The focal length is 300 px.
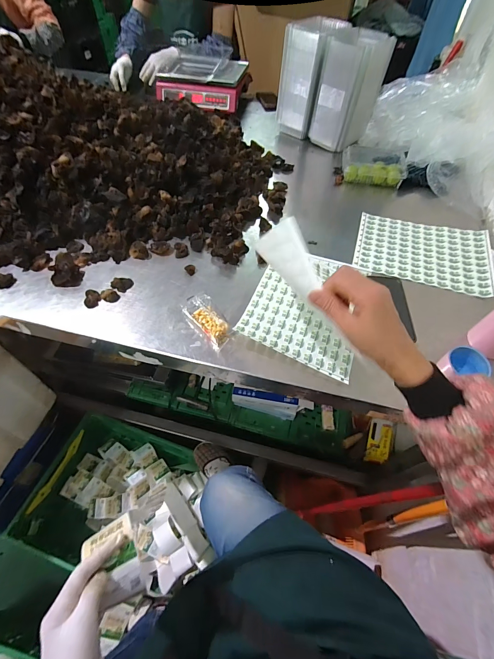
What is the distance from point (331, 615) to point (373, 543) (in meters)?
0.766

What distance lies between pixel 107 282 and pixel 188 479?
771mm

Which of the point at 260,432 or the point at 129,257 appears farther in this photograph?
the point at 260,432

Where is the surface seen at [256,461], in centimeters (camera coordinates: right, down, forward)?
(3.6, 49.0, 111.5)

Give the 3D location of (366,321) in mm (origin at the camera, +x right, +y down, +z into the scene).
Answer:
(126, -8, 313)

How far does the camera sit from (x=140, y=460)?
104.7cm

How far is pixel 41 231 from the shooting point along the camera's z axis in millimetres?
643

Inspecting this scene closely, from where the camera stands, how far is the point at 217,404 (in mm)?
1057

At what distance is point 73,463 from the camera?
3.417 feet

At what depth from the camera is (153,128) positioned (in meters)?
0.736

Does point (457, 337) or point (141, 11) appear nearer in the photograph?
point (457, 337)

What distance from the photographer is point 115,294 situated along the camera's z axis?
1.893 ft

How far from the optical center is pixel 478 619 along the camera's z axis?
53.0 centimetres

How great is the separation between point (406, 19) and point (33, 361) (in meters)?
2.340

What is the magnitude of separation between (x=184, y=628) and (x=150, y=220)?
0.744 metres

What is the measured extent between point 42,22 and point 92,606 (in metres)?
2.052

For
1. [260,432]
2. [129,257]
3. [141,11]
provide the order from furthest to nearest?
[141,11]
[260,432]
[129,257]

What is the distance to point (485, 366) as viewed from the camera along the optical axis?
0.466 metres

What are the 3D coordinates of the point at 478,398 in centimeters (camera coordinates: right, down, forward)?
(21.9, 6.5, 28.3)

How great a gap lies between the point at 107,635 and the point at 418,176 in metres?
1.392

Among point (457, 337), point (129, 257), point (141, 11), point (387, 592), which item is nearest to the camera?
point (387, 592)

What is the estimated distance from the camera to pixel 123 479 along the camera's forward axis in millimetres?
1045

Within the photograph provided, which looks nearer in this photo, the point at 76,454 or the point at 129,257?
the point at 129,257
